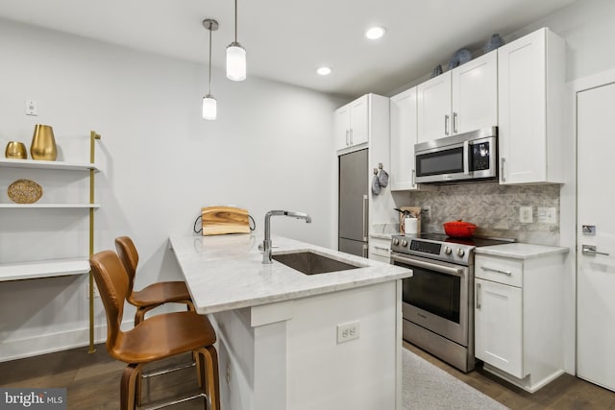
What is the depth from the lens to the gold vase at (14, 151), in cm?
222.3
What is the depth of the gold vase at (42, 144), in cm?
229.5
